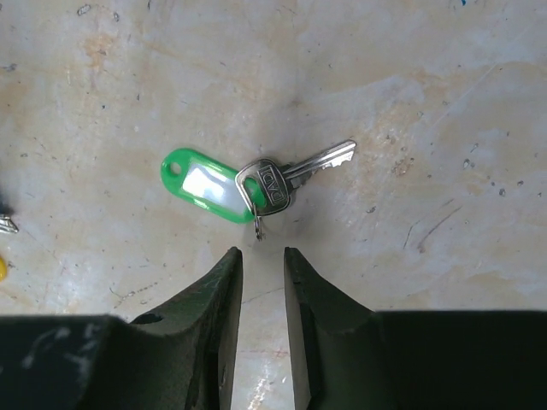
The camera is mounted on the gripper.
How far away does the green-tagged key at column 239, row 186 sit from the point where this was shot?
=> About 15.0 centimetres from the camera.
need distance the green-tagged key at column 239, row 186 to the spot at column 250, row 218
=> Best guess: 1.6 centimetres.
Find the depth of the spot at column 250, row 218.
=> The depth is 15.5 centimetres.
